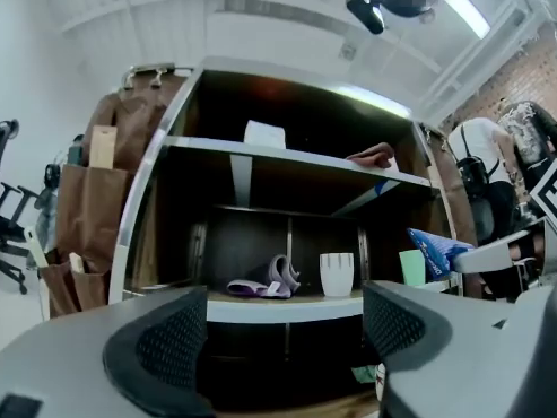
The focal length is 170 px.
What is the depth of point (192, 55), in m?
1.668
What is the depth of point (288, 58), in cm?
157.7
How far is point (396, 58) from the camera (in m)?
1.637
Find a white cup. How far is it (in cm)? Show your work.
Location: (336, 267)
Endpoints: (321, 275), (353, 275)
Size in the image = 353 - 321 = 32 px
Physical size ≈ 6.9 cm
Depth = focal length · physical size / size in the image = 170 · 6.9 / 32 = 36.7 cm
